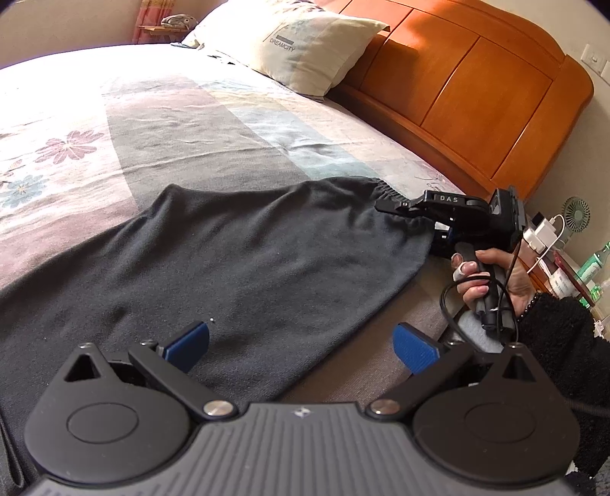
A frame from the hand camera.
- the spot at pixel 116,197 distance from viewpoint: 0.245 meters.
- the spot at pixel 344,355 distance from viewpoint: 0.220 meters.
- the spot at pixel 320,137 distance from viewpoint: 0.545 meters.
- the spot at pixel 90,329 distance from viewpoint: 0.147 meters.
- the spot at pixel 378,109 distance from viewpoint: 0.766 meters.
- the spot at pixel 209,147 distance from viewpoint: 0.365 meters.
